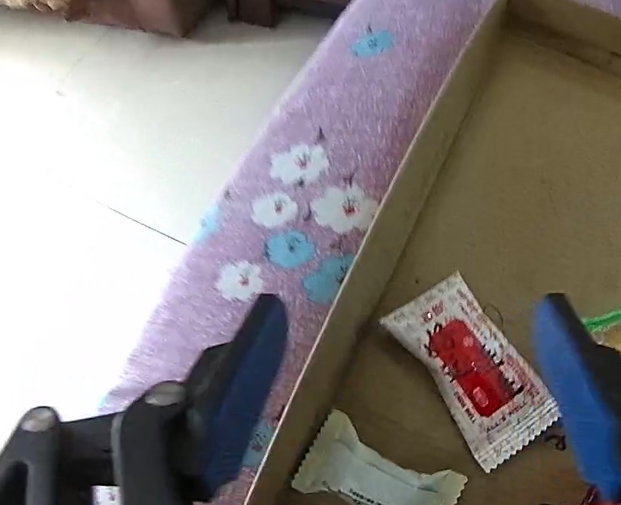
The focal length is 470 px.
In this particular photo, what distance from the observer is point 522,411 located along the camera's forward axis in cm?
15.4

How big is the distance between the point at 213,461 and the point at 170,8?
4.431ft

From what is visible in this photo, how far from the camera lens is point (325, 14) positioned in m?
1.174

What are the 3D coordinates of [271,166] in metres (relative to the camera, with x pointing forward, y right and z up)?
(0.214, -0.019, 0.039)

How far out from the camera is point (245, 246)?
198mm

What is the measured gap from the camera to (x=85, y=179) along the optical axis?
1166 millimetres

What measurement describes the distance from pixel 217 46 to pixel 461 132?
1.251 meters

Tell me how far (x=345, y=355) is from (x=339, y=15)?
1.195 metres

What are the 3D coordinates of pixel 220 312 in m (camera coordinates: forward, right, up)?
(0.188, -0.037, -0.025)

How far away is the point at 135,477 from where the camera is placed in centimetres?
6.6

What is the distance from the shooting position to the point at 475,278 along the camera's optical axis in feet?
0.599

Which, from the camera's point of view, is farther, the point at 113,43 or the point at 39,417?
the point at 113,43

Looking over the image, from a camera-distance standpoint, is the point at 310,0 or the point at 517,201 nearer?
the point at 517,201

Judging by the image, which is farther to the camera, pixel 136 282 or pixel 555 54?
pixel 136 282

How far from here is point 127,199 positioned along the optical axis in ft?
3.675

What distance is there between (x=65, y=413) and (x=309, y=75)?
1.023 meters

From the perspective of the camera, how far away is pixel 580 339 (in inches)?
3.48
